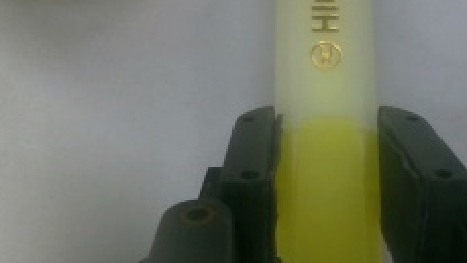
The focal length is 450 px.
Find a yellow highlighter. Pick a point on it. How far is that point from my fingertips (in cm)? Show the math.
Where the fingertips would meet: pixel (321, 141), depth ≈ 11.2 cm
Yellow highlighter: pixel (327, 233), depth ≈ 7.8 cm
Ahead = object depth − fingertip depth = 7.8 − 11.2 = -3.4 cm
Right of the fingertips ≈ -0.2 cm
Down from the fingertips ≈ 1.4 cm
Total distance = √(ahead² + right² + down²) = √((-3.4)² + (-0.2)² + 1.4²) = 3.7 cm
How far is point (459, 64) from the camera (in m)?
0.133
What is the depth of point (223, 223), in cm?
6.5
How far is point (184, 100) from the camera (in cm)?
13.4
